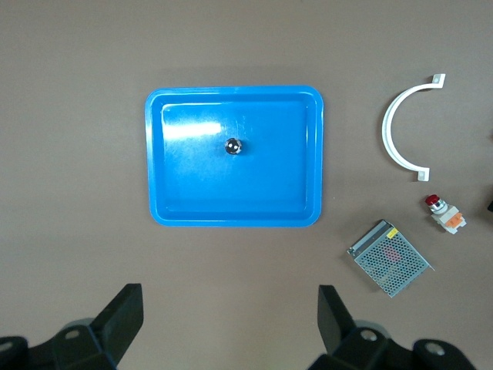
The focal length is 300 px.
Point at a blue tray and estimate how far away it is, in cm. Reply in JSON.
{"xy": [204, 184], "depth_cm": 60.5}
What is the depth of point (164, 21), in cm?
56.6
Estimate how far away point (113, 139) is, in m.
0.600
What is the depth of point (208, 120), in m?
0.588
